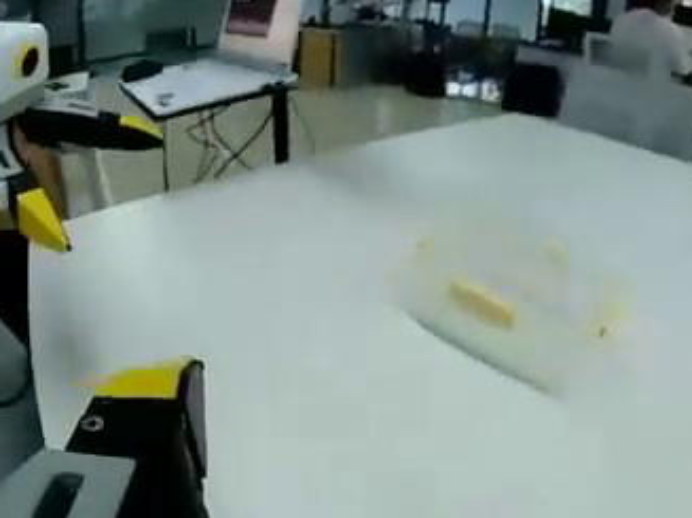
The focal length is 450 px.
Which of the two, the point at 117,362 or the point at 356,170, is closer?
the point at 117,362

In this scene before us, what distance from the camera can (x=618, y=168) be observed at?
764 mm

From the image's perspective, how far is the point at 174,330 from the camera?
1.329 feet

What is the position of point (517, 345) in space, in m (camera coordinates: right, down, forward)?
(0.148, 0.081, 0.374)

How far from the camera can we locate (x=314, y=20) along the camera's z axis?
5352 millimetres

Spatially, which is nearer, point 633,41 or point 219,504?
point 219,504

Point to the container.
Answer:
(515, 294)

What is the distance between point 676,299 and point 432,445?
0.323 metres

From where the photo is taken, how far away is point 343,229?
57.4 cm

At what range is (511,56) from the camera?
432.6cm

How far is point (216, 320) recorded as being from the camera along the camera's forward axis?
42.1 cm

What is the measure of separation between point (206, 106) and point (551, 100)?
14.540 feet

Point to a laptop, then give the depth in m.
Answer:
(240, 24), 0.827 m

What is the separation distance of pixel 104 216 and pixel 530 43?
488.0cm

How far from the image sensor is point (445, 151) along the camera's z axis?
2.743 feet

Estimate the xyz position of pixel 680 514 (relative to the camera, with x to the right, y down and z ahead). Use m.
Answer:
(0.200, 0.189, 0.202)

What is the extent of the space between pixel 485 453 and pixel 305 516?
130 mm

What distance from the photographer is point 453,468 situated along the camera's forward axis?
0.912ft
